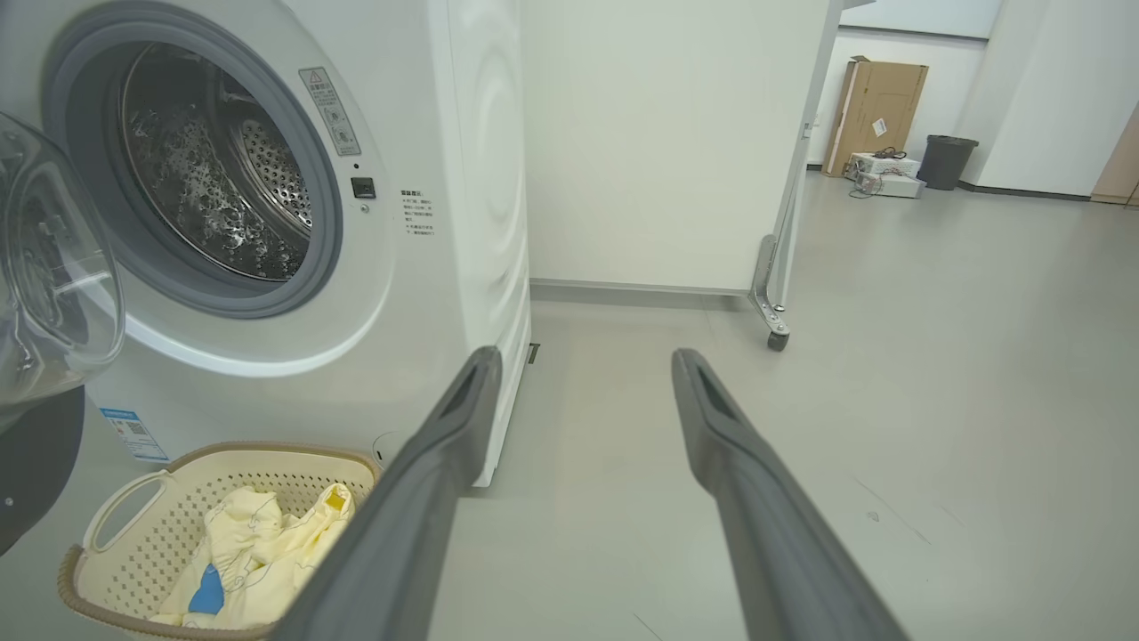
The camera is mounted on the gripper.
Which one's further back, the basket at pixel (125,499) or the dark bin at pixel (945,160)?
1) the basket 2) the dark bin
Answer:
2
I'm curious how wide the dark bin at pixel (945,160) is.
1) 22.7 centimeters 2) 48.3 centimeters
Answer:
1
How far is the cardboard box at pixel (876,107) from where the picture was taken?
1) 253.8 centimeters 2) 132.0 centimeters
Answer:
1
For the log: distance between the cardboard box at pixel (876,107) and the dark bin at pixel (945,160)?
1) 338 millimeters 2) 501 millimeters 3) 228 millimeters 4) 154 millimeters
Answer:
2
